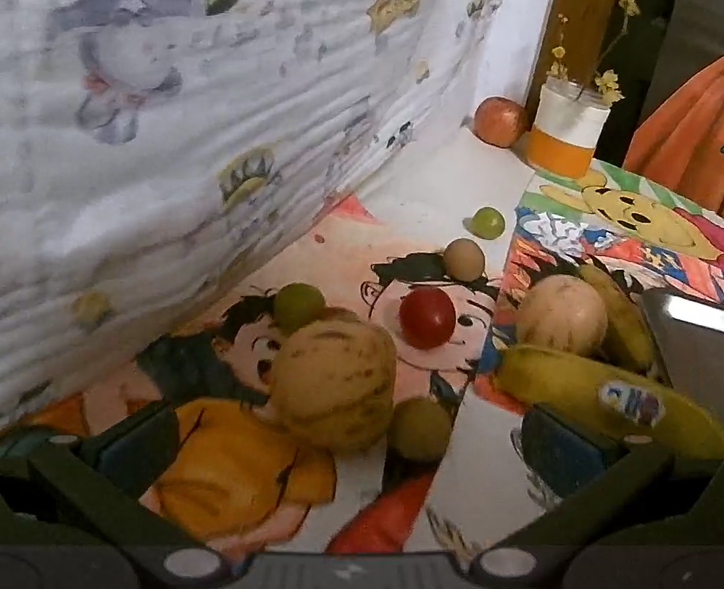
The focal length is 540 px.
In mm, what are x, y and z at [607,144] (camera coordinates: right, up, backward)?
(431, 258, -845)

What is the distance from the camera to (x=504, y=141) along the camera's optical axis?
0.627m

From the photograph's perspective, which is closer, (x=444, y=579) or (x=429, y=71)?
(x=444, y=579)

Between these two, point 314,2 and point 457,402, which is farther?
point 457,402

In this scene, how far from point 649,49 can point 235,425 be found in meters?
0.872

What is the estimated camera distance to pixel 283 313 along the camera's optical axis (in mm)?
269

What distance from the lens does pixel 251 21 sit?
16.9cm

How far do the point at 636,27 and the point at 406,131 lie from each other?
62.5 centimetres

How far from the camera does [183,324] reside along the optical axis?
0.244 meters

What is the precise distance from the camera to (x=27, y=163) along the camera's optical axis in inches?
4.62

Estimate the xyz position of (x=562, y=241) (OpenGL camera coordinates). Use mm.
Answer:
(174, 45, -444)

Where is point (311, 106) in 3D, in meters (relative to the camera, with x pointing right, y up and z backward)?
(-0.022, 0.085, -0.233)

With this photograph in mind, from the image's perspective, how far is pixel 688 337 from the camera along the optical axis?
351 mm

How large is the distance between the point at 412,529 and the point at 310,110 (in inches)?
7.20

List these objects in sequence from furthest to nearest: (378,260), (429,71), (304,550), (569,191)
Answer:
(569,191) → (429,71) → (378,260) → (304,550)

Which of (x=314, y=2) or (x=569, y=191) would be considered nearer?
(x=314, y=2)

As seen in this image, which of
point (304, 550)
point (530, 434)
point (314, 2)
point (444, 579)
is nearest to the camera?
point (444, 579)

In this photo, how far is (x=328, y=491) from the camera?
0.200 meters

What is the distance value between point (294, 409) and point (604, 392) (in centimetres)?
14.9

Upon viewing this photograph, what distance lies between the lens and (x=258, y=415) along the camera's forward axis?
0.224 meters

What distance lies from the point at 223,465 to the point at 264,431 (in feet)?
0.083

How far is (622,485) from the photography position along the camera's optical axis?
0.077 meters

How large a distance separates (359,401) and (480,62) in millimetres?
596
